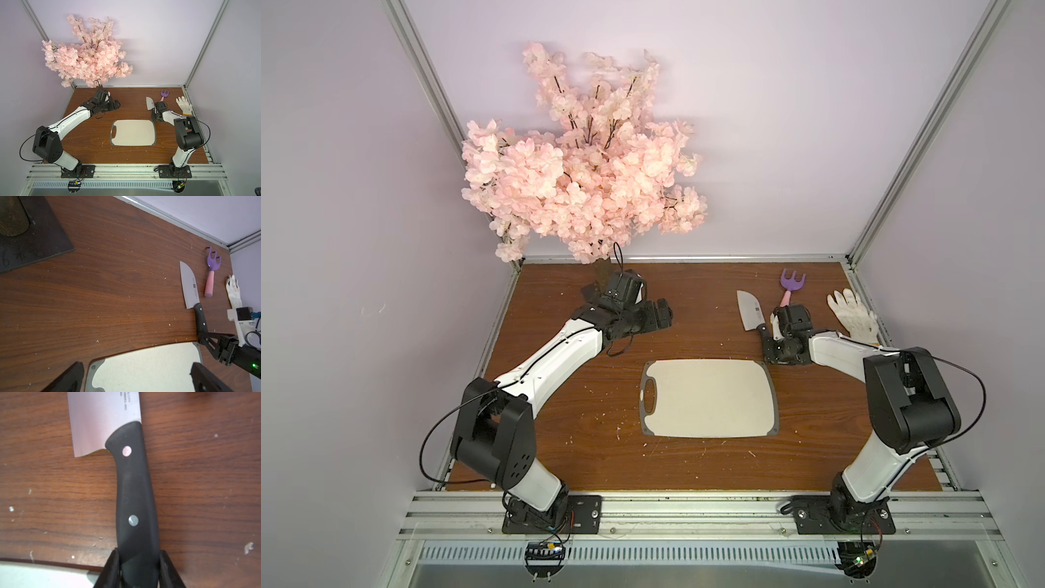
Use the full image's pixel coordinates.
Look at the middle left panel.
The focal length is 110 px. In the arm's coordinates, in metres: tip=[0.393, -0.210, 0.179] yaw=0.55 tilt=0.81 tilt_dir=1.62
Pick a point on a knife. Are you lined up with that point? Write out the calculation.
Knife: at (192, 298)
Where the gripper would land if lowered straight down: (103, 340)
Offset right in the picture ≈ 0.288 m
Offset up in the picture ≈ 0.117 m
Picture right, in the arm's axes = (cos(yaw), sin(yaw)) = (cos(0.55), sin(0.55)) = (0.853, 0.523)
Picture up, in the arm's axes = (-sin(yaw), cos(yaw)) = (-0.523, 0.853)
Move = offset right × picture right + offset up × picture up = 0.288 × (0.853, 0.523) + 0.117 × (-0.523, 0.853) = (0.184, 0.250) m
Target = tip + move = (0.393, -0.210) + (0.184, 0.250) = (0.577, 0.040) m
Distance to move = √(0.184² + 0.250²) = 0.310 m
Lined up (within 0.02 m)? 0.310 ≥ 0.02, so no
